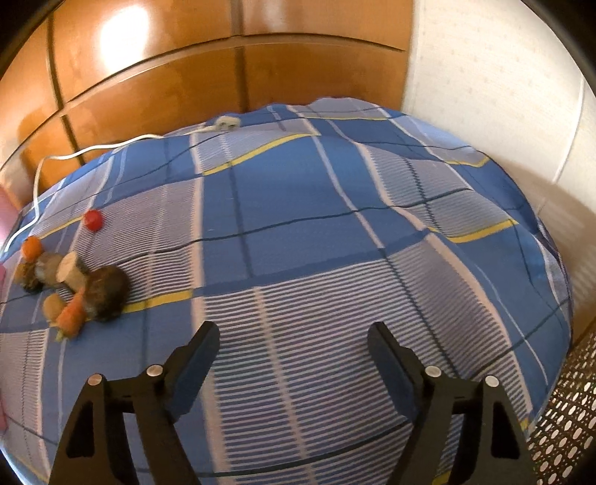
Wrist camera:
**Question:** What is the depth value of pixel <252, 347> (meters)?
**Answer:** approx. 0.12 m

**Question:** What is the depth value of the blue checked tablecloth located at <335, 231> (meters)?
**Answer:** approx. 0.17 m

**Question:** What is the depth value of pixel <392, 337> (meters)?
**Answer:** approx. 0.09 m

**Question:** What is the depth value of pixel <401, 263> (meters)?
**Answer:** approx. 0.15 m

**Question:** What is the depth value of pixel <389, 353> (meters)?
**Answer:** approx. 0.08 m

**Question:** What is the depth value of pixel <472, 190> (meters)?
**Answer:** approx. 0.17 m

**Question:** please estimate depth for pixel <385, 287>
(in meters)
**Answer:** approx. 0.14 m

